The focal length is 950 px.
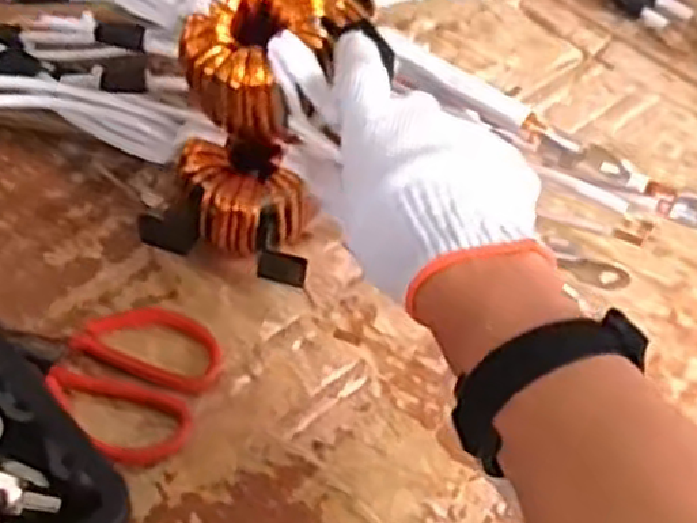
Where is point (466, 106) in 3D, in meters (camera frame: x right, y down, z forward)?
(0.065, -0.088, 0.579)

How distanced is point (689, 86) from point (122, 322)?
45.4cm

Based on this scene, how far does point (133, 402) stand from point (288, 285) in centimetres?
11.9

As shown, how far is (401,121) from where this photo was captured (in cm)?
46.3

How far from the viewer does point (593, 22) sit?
777mm

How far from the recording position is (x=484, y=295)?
388 millimetres

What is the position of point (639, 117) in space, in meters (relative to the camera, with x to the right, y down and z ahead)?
(0.200, -0.098, 0.714)

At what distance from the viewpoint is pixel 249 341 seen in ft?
1.793

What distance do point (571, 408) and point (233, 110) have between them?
26.5 centimetres

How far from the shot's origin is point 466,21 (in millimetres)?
763

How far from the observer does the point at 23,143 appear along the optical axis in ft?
2.080

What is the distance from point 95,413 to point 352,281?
0.567ft

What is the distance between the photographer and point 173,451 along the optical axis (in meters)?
0.491

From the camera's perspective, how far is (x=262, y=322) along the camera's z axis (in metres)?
0.556

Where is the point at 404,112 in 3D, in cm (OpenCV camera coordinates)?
(2.4, -7.0, 47.2)

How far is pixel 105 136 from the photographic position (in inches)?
24.20
